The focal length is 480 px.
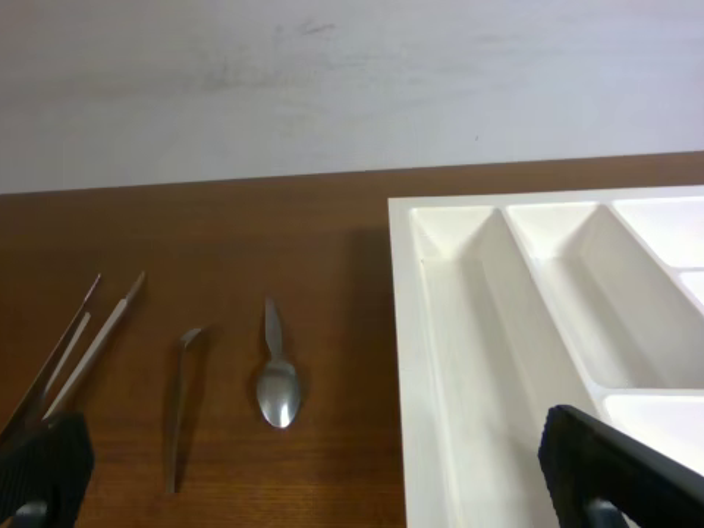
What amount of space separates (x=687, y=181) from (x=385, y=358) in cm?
40.9

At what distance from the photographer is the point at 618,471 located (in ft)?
0.25

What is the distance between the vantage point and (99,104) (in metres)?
0.55

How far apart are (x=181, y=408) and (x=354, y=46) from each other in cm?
41.6

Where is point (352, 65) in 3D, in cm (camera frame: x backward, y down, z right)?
(-53.4, -22.3, 0.0)

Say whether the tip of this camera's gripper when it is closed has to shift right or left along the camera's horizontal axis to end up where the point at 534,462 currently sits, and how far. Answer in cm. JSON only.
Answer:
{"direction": "right", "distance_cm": 10.4}

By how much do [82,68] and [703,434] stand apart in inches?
25.36

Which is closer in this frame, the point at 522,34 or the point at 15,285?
the point at 15,285

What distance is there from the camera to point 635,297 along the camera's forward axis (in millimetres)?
345

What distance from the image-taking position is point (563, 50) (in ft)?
1.73

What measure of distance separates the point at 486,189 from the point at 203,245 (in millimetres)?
309

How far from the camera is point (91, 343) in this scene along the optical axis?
354 mm

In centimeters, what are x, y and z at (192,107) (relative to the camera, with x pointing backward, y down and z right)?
(-55.6, -18.7, -19.1)

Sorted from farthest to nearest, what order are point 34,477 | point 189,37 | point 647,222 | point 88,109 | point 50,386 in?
point 88,109 > point 189,37 > point 647,222 > point 50,386 > point 34,477

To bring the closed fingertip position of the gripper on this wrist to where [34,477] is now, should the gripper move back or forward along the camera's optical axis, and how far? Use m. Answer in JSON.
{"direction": "back", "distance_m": 0.021}

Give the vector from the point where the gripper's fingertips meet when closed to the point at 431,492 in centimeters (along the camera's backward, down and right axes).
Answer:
(-10.4, 6.1, 4.0)

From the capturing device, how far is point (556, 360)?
0.28 metres

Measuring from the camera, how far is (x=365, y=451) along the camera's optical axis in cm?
26.9

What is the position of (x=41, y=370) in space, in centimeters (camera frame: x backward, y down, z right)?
(-33.2, 7.8, -22.8)

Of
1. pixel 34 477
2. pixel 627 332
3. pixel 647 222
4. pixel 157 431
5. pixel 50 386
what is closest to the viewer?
pixel 34 477

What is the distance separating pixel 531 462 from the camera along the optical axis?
0.851ft

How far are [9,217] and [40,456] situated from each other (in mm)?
610

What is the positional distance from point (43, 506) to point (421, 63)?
543 millimetres

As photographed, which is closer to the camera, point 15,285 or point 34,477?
point 34,477

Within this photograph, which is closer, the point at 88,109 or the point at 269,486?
the point at 269,486

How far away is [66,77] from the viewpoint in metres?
0.54

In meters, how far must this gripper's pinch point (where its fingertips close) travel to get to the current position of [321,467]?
0.18
